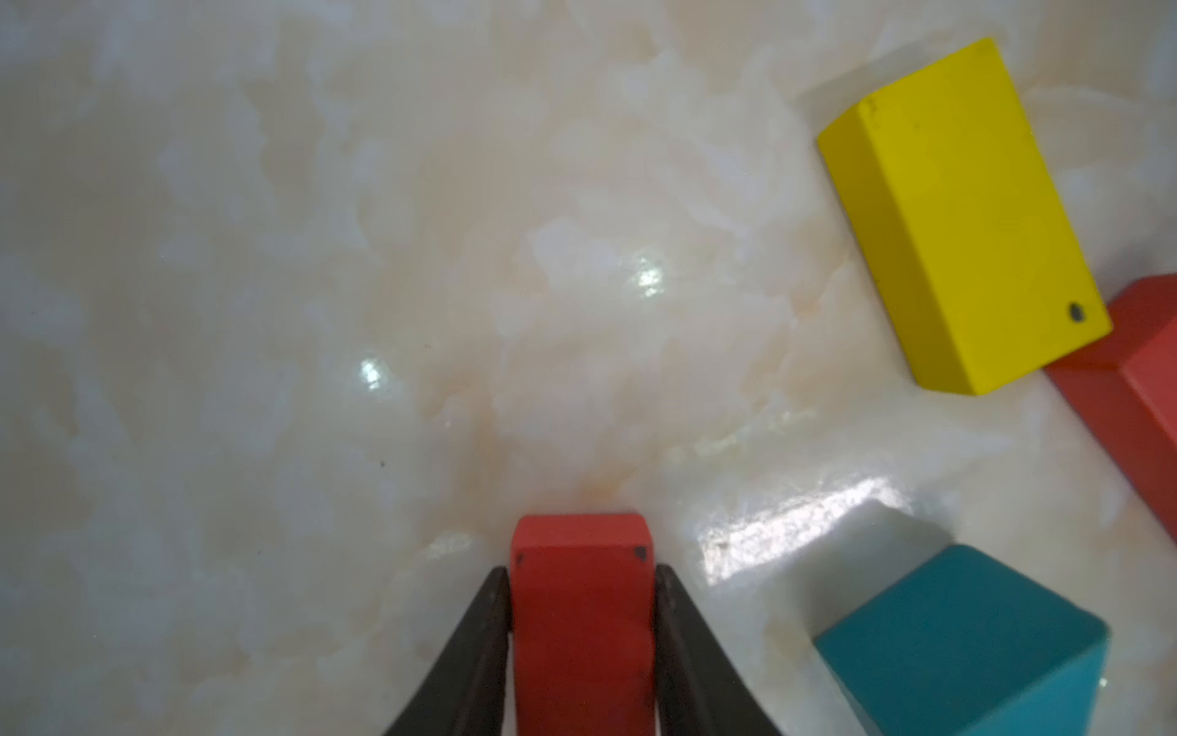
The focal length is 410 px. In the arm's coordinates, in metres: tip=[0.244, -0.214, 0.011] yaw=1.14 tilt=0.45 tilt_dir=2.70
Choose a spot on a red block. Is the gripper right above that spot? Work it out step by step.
Red block: at (582, 650)
Going straight down, the gripper lands at: (583, 591)
Error right in the picture ~ 0.000 m
Error up in the picture ~ -0.002 m
Picture right, in the arm's axes = (cos(yaw), sin(yaw)) = (cos(1.14), sin(1.14)) = (0.418, 0.909)
Picture up, in the arm's axes = (-sin(yaw), cos(yaw)) = (-0.909, 0.418)
Move = error right * picture right + error up * picture up = 0.000 * (0.418, 0.909) + (-0.002) * (-0.909, 0.418) = (0.002, -0.001) m
Goal = tip + move = (0.244, -0.214) + (0.002, -0.001) = (0.246, -0.215) m
Distance to move = sqrt(0.002**2 + (-0.001)**2) = 0.002 m
Lined up (within 0.02 m)? 0.002 < 0.02, so yes
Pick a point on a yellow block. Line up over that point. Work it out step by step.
Yellow block: at (962, 216)
Going straight down, the gripper lands at: (583, 591)
Error right in the picture ~ 0.071 m
Error up in the picture ~ 0.075 m
Picture right, in the arm's axes = (cos(yaw), sin(yaw)) = (cos(1.14), sin(1.14)) = (0.418, 0.909)
Picture up, in the arm's axes = (-sin(yaw), cos(yaw)) = (-0.909, 0.418)
Move = error right * picture right + error up * picture up = 0.071 * (0.418, 0.909) + 0.075 * (-0.909, 0.418) = (-0.038, 0.096) m
Goal = tip + move = (0.244, -0.214) + (-0.038, 0.096) = (0.206, -0.118) m
Distance to move = sqrt((-0.038)**2 + 0.096**2) = 0.103 m
Lined up before the move (within 0.02 m)? 0.103 >= 0.02, so no
